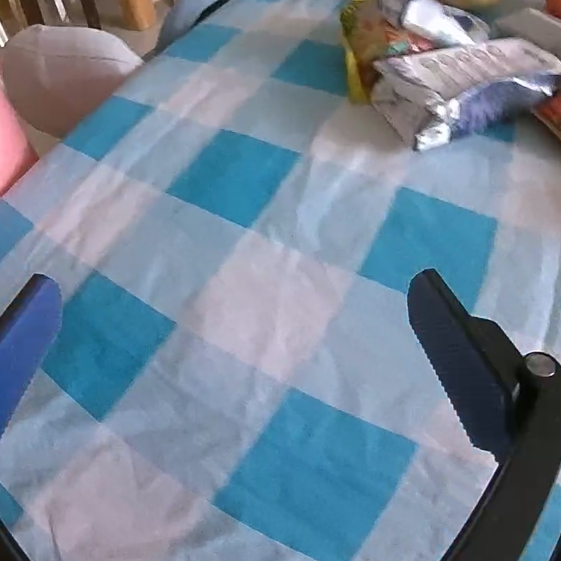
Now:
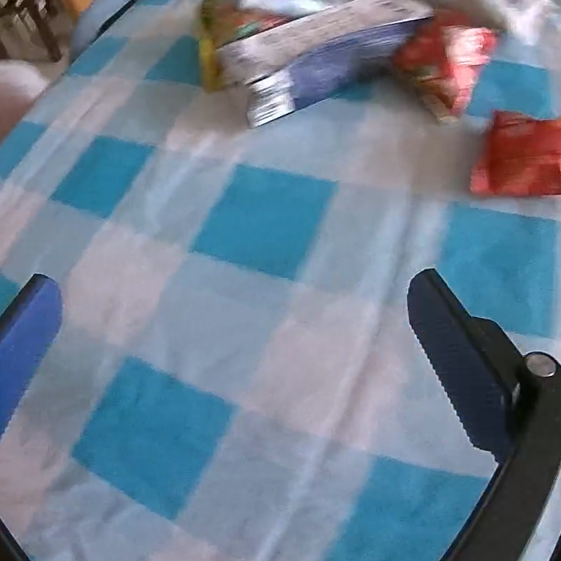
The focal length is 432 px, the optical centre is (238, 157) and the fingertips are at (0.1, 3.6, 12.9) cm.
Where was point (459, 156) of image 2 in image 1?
out of view
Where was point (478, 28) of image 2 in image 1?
out of view
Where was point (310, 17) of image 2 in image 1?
[458, 49]
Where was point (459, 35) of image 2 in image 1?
out of view
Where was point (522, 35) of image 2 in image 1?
out of view
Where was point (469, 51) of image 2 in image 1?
out of view
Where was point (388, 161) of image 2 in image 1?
[539, 206]
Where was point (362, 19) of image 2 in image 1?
[509, 62]
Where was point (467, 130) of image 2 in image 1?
out of view
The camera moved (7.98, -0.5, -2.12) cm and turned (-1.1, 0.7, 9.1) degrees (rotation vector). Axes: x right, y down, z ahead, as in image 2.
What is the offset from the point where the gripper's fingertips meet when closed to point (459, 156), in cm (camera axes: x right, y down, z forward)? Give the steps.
Match in image 1: out of view, so can't triangulate
Estimated depth ≈ 19.2 cm
Right of the camera ≈ 10.8 cm
Down from the camera ≈ 0.0 cm
From the fingertips = (right, down, depth) − fingertips = (10.8, 0.0, 19.2) − (0.1, 3.6, 12.9) = (10.7, -3.6, 6.3) cm
Is that point where the fingertips would close? no
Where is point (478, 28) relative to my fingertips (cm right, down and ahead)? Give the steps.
Match in image 1: out of view, so can't triangulate
Estimated depth ≈ 21.2 cm
Right of the camera ≈ 13.7 cm
Down from the camera ≈ -7.4 cm
From the fingertips = (right, down, depth) − fingertips = (13.7, -7.4, 21.2) − (0.1, 3.6, 12.9) = (13.6, -11.0, 8.3) cm
Is that point where the fingertips would close? no
